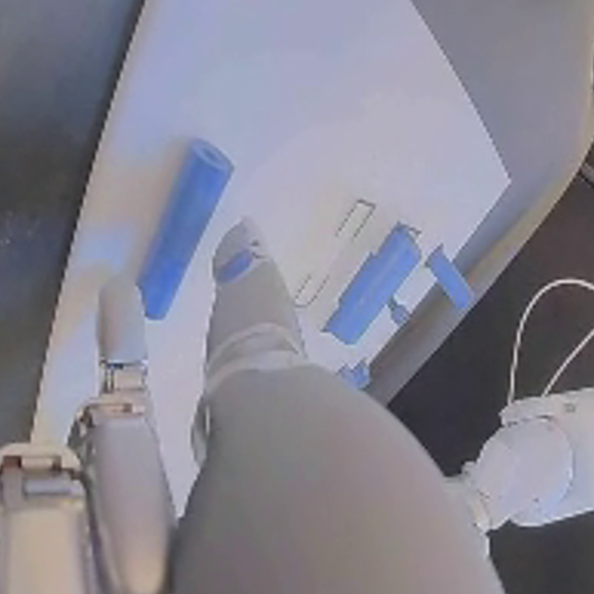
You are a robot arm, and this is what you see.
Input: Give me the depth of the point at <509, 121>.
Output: about 296 millimeters
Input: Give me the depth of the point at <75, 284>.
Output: about 121 millimeters
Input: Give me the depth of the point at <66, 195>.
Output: about 105 millimeters
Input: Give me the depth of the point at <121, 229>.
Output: about 122 millimeters
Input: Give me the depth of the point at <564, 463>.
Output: about 393 millimeters
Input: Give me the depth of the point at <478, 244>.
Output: about 466 millimeters
